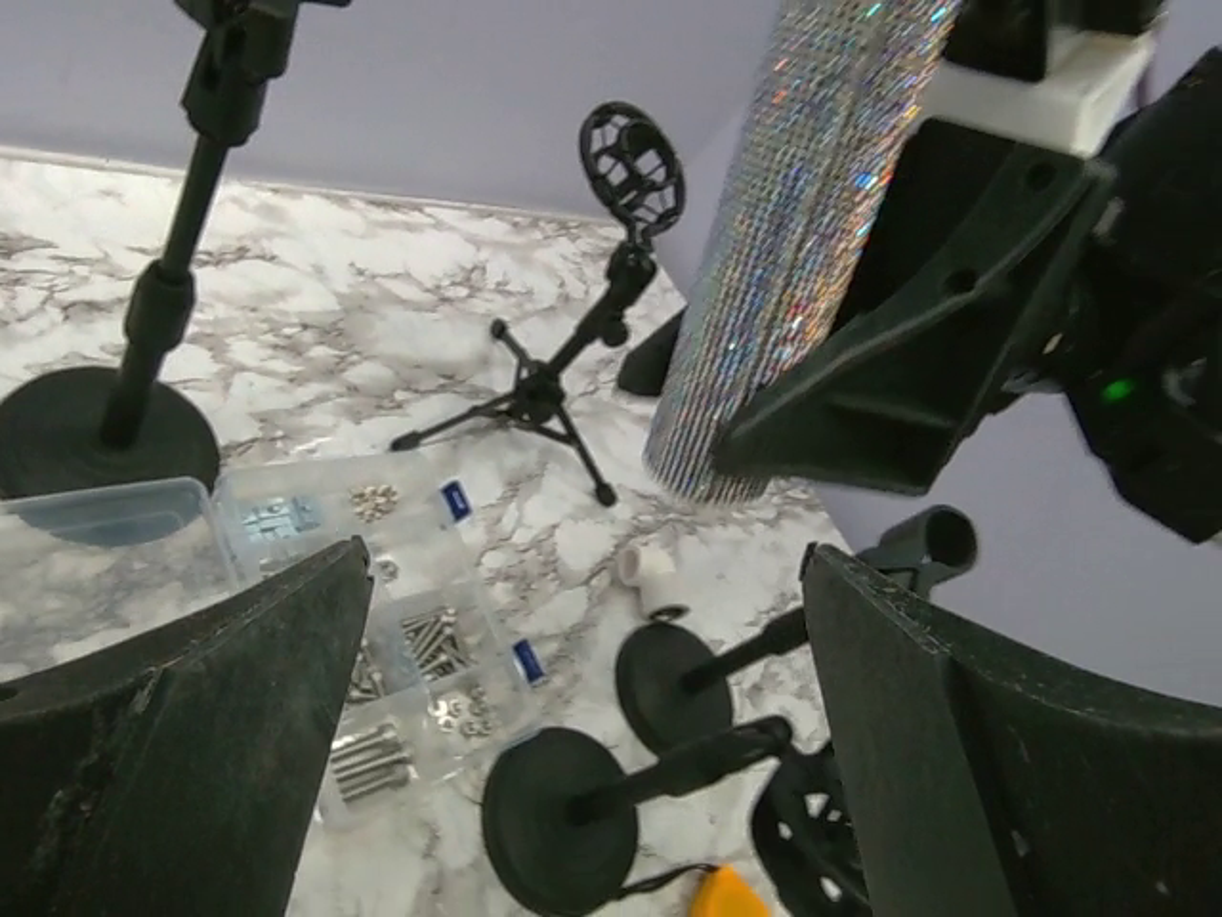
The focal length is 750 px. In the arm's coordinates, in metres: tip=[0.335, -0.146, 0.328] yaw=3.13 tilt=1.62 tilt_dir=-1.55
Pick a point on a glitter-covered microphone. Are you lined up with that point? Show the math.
Glitter-covered microphone: pixel (850, 65)
Going straight down, the gripper lands at: (194, 892)
Offset right in the image ≈ 0.013 m
Offset up in the image ≈ 0.093 m
Image right, in the arm's axes = (cos(yaw), sin(yaw)) = (cos(3.13), sin(3.13)) = (-1.000, 0.012)
Image up, in the arm's axes = (-sin(yaw), cos(yaw)) = (-0.012, -1.000)
Move = offset right · image right + offset up · image up = 0.013 · (-1.000, 0.012) + 0.093 · (-0.012, -1.000) = (-0.014, -0.093) m
New position = tip + move = (0.335, -0.146) + (-0.014, -0.093) = (0.321, -0.239) m
Length of the move = √((-0.014)² + (-0.093)²) = 0.094 m
Lined up (within 0.02 m)? 0.094 ≥ 0.02, so no
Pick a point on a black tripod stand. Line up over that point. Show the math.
Black tripod stand: pixel (634, 172)
Going straight down, the gripper lands at: (194, 892)
Offset right in the image ≈ 0.083 m
Offset up in the image ≈ 0.407 m
Image right, in the arm's axes = (cos(yaw), sin(yaw)) = (cos(3.13), sin(3.13)) = (-1.000, 0.012)
Image up, in the arm's axes = (-sin(yaw), cos(yaw)) = (-0.012, -1.000)
Move = offset right · image right + offset up · image up = 0.083 · (-1.000, 0.012) + 0.407 · (-0.012, -1.000) = (-0.088, -0.406) m
New position = tip + move = (0.335, -0.146) + (-0.088, -0.406) = (0.247, -0.552) m
Length of the move = √((-0.088)² + (-0.406)²) = 0.415 m
Lined up before the move (within 0.02 m)? 0.415 ≥ 0.02, so no
